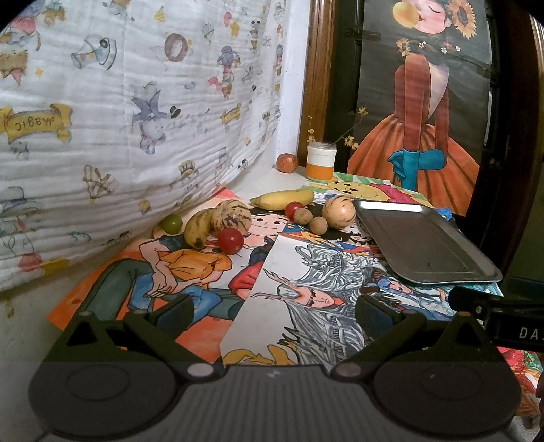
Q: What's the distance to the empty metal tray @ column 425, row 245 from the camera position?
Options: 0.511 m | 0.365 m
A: 0.365 m
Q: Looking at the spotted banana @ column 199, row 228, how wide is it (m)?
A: 0.030 m
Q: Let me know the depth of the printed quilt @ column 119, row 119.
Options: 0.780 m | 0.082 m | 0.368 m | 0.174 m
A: 0.174 m
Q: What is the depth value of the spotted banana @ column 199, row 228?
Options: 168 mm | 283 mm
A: 283 mm
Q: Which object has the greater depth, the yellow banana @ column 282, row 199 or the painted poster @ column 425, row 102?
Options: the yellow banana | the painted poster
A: the painted poster
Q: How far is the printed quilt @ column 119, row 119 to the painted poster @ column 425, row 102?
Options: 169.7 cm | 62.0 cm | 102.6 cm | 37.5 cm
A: 102.6 cm
